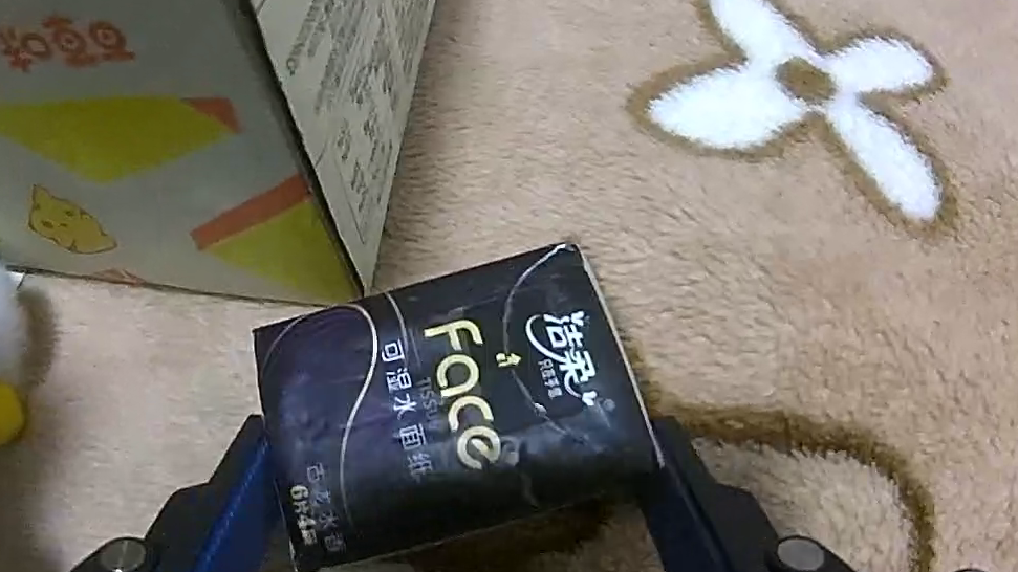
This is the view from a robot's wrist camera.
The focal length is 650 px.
To centre the box near (135,55) by trimming the frame, which side should I trim, left or right?
right
Pushed sideways the short way to the frame's border, which border does the box near (135,55) hit, right or left?
left
